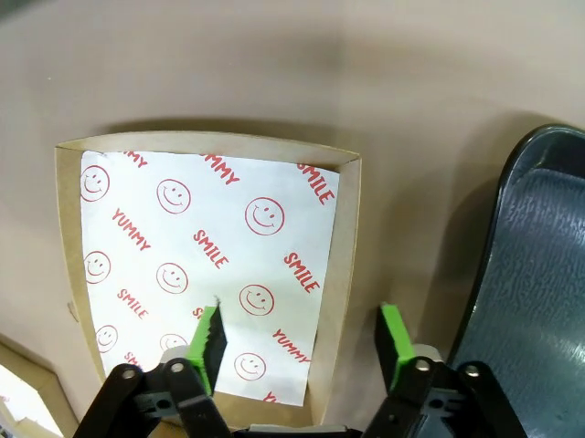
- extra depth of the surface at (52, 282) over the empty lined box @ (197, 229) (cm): 2.4
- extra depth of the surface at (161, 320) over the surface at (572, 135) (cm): 7.5
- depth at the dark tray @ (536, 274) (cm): 13.5
